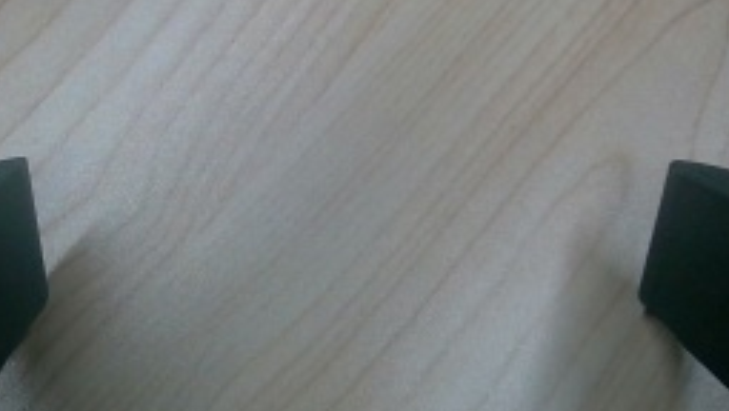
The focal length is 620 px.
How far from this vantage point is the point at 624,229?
0.252 ft

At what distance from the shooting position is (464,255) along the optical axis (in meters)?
0.073

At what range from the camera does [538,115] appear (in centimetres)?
8.0

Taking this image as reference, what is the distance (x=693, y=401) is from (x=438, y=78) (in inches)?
1.81

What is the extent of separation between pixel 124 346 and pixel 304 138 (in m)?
0.032

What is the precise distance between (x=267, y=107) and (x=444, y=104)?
2.2cm

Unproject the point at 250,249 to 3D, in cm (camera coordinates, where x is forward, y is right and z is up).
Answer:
(7.0, -1.3, -0.5)

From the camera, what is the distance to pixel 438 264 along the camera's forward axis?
7.2 cm

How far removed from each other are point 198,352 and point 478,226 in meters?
0.035

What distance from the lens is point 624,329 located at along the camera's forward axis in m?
0.073

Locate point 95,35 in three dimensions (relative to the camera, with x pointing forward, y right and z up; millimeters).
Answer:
(77, -35, 22)

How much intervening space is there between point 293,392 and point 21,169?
0.036 metres

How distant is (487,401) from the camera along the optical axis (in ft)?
0.224

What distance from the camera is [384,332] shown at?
6.9cm

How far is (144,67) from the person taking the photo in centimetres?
7.6

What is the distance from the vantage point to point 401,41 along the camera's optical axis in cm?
8.2

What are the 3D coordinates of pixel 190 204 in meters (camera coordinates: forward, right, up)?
(0.070, -0.020, 0.000)
